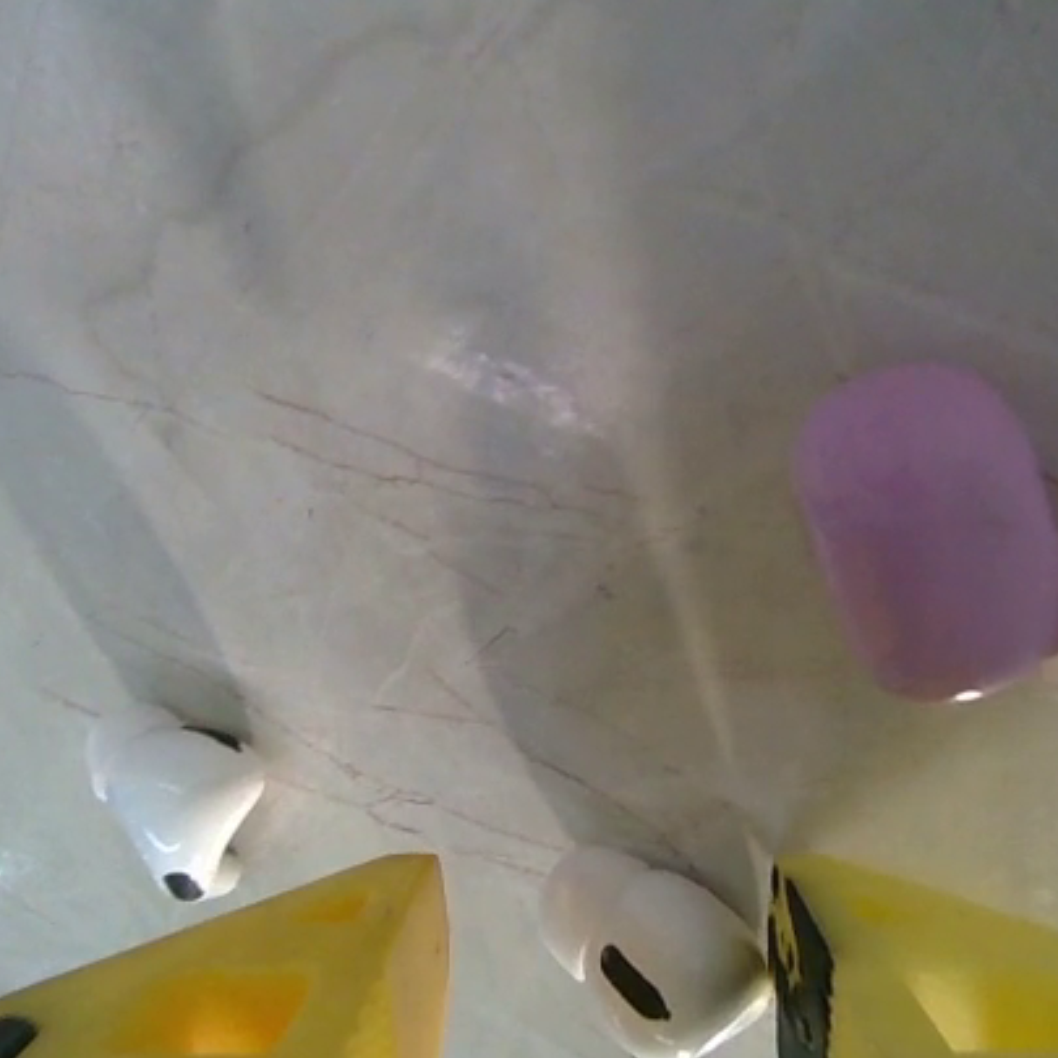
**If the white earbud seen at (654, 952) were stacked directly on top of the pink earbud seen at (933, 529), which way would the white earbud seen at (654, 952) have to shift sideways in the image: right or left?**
Right.

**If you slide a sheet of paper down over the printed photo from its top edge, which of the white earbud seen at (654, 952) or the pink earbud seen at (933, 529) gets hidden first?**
The pink earbud.

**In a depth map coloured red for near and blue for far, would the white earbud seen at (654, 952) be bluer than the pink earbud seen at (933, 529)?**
Yes.

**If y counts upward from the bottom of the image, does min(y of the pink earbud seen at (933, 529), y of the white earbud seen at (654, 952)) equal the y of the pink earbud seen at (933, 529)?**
No.

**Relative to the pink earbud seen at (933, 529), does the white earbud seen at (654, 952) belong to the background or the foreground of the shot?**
The background.

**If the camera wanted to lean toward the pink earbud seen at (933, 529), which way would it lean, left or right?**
Right.

